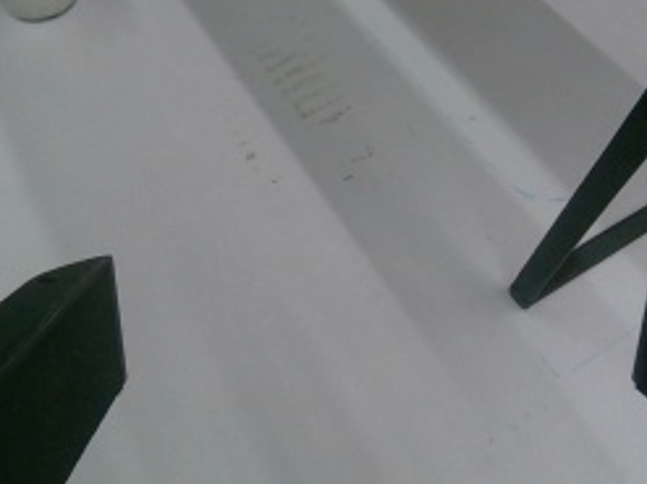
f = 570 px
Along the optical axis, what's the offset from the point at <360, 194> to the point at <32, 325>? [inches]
Approx. -10.1 in
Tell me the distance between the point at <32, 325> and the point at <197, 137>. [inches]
Approx. 11.3 in
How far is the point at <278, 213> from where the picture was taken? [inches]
Approx. 12.6 in
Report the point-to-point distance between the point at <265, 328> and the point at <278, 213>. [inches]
Approx. 2.7 in
